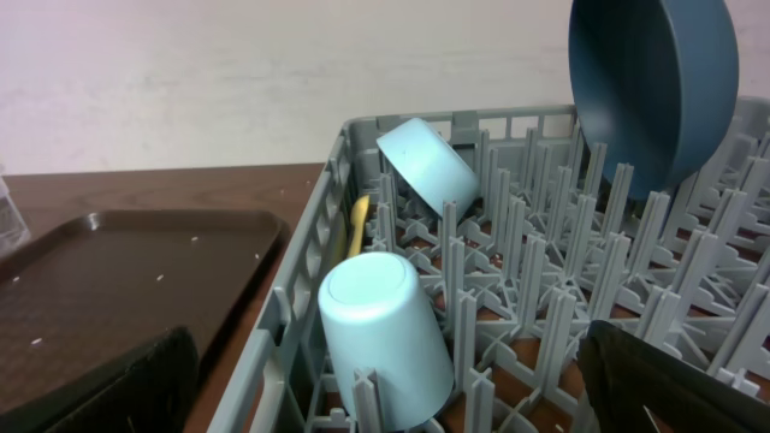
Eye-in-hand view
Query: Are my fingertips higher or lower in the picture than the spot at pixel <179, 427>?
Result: higher
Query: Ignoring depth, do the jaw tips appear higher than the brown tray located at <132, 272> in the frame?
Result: no
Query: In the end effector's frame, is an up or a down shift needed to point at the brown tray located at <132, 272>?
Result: down
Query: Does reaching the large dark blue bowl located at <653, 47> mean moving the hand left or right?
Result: right
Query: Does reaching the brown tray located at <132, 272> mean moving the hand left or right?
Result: left
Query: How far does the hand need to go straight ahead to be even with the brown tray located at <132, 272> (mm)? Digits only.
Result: 275
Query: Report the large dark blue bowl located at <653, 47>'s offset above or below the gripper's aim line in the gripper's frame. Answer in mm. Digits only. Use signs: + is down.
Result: -64
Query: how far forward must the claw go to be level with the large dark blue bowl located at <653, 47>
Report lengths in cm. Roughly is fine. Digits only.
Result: 29
